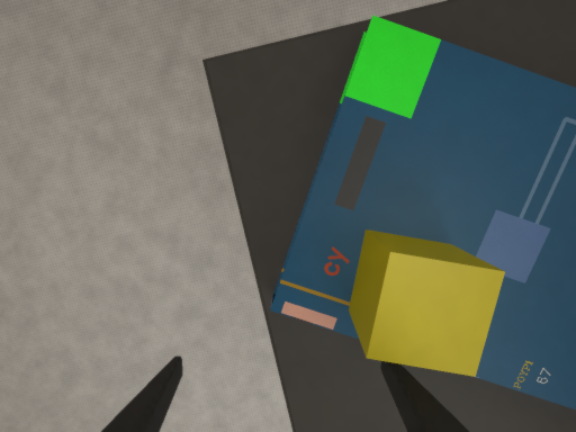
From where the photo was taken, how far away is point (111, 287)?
1.03m

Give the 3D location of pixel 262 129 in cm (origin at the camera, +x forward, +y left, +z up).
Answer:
(15.2, 1.2, 3.9)

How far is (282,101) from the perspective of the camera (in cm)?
15.0

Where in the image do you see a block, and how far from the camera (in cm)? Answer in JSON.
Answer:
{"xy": [423, 303], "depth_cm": 10.7}

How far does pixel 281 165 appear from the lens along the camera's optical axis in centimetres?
15.4

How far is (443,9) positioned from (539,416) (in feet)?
0.67

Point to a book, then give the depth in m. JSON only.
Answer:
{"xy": [455, 185], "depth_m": 0.137}

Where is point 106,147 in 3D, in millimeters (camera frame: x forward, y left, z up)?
(969, 529, 198)

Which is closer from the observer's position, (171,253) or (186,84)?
(186,84)

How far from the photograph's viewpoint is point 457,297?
106 mm

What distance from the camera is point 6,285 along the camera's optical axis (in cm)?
103.9

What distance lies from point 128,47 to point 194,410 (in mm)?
1126

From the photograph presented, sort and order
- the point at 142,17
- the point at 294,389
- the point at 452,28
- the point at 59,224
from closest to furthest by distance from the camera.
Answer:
the point at 452,28, the point at 294,389, the point at 142,17, the point at 59,224

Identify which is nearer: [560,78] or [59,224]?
[560,78]

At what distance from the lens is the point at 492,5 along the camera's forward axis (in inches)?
5.61

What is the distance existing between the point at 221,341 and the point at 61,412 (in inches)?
23.58

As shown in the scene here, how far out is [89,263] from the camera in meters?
1.02

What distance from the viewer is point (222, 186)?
979mm

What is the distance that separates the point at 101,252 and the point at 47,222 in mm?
183
